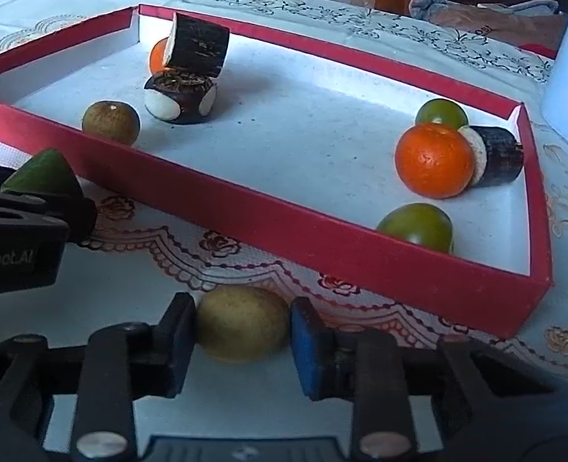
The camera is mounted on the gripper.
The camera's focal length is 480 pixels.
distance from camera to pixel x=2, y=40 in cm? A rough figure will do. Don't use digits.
Thirty-six centimetres
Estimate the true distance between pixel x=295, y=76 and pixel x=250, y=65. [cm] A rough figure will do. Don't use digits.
Four centimetres
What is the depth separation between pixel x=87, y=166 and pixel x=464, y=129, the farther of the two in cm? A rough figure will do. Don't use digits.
Four centimetres
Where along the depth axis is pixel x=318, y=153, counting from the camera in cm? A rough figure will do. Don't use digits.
Twenty-seven centimetres
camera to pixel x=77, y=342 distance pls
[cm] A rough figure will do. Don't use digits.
Fifteen centimetres
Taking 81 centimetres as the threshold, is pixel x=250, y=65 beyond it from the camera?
No
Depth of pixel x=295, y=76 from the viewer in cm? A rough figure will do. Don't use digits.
Thirty-four centimetres
